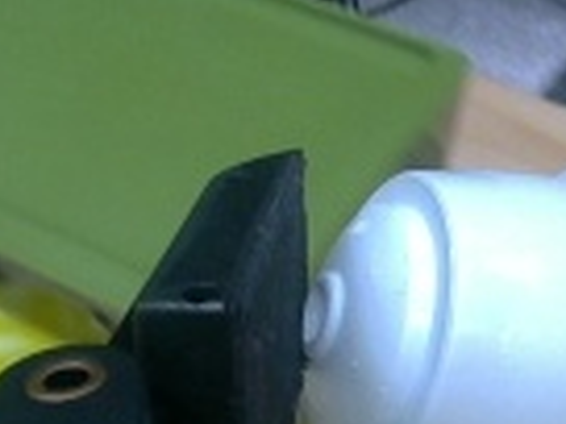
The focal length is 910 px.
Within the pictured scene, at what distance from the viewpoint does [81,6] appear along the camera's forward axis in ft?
0.801

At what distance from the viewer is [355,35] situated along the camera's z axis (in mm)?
246

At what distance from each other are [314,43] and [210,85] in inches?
1.39

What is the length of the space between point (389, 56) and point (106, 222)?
0.097 m

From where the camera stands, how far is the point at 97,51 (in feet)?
0.749

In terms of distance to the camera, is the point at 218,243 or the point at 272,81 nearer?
the point at 218,243

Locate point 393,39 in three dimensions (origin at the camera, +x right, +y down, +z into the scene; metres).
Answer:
(0.030, -0.047, 0.242)

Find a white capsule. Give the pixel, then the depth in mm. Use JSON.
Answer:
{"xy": [522, 355], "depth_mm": 74}

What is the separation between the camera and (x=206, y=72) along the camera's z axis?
225mm

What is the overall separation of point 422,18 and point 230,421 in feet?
5.792

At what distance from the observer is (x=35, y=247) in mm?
168

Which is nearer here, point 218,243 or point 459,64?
point 218,243

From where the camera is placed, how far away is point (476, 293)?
0.246 feet

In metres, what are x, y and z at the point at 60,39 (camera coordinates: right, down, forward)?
(-0.054, -0.043, 0.231)

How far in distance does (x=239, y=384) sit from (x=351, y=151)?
13.4 cm

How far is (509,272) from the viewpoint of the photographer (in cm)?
7.6

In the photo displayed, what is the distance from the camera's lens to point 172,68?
0.741 feet
